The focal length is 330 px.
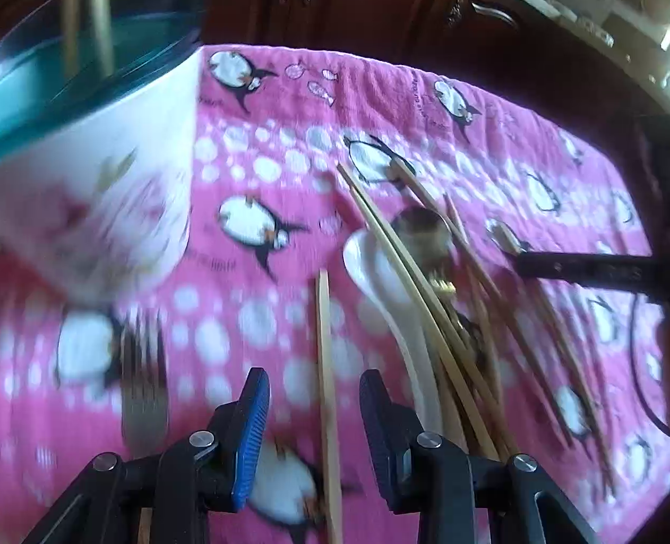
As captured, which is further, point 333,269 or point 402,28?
point 402,28

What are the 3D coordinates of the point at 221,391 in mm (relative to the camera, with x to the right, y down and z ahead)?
(-50, 53, 132)

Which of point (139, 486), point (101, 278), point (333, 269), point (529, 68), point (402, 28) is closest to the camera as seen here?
point (139, 486)

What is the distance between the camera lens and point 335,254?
186 mm

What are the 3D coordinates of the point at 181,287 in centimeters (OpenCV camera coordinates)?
(-7.8, 0.7, 15.5)

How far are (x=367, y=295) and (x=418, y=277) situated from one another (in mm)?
30

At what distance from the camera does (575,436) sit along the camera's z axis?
6.08 inches

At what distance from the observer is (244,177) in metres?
0.203

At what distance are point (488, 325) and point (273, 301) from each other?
0.129m

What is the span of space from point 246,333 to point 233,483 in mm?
93

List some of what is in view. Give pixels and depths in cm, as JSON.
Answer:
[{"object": "fork", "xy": [143, 380], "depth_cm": 12.4}, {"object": "cup", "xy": [68, 130], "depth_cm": 5.7}, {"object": "lone chopstick", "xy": [329, 412], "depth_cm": 13.7}, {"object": "cloth", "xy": [530, 130], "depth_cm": 29.0}]

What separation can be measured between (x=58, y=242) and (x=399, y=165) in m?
0.229

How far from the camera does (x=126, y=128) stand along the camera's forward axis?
73mm

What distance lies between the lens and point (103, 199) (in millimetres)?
84

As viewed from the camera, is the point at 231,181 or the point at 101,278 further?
the point at 231,181

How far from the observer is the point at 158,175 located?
4.00 inches

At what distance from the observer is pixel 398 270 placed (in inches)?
7.02

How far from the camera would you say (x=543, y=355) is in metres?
0.184
